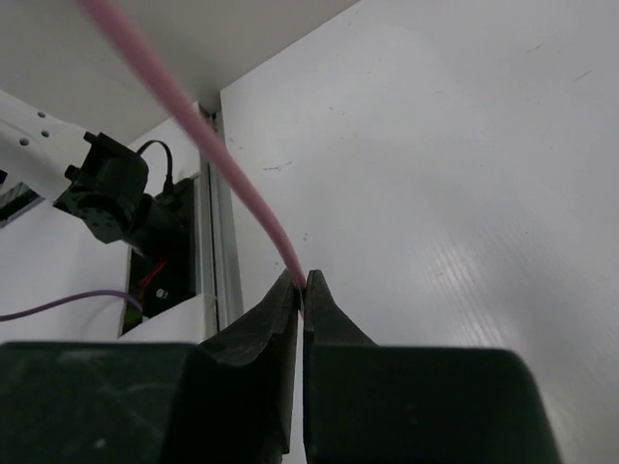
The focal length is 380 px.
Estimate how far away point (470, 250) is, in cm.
30.5
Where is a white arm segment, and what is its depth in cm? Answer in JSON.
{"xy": [40, 144], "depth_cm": 33.7}
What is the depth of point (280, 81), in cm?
57.7
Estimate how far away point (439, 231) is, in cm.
32.7
